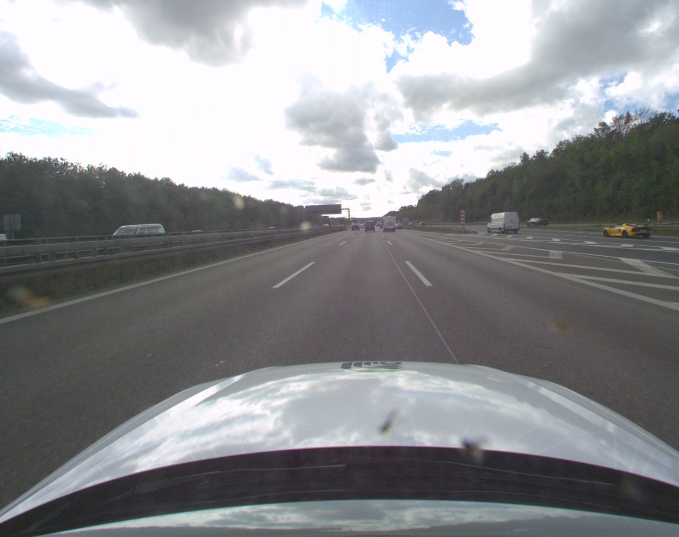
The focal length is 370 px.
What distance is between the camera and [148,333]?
5807 mm

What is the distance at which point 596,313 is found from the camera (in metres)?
5.89

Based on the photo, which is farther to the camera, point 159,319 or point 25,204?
point 25,204

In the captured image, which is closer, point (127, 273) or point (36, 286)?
point (36, 286)

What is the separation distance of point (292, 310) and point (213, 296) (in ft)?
7.43

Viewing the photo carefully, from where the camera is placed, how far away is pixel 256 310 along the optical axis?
22.7ft

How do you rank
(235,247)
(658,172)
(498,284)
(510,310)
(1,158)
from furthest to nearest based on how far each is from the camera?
(1,158) > (658,172) > (235,247) > (498,284) > (510,310)

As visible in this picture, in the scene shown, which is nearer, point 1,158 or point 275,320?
point 275,320

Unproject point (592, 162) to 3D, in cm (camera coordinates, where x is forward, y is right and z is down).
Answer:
(6898, 5092, -2078)

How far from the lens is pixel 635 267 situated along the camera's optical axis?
1138 centimetres

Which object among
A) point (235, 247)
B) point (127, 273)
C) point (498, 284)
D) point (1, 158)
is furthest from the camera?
point (1, 158)

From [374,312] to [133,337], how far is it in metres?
3.58

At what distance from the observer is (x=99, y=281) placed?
427 inches

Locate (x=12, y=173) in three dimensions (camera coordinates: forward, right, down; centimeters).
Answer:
(6601, -5524, -1622)

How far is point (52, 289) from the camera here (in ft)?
30.6

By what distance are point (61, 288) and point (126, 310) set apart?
3378 millimetres

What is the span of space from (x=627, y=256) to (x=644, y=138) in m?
63.2

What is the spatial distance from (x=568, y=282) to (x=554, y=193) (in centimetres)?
7865

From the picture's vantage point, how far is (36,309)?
25.3ft

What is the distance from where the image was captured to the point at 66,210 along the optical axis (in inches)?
3049

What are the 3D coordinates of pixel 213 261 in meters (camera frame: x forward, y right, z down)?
(16.71, -5.38, -0.37)

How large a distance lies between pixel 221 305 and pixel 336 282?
3.25 m

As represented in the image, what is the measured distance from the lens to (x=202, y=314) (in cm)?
682
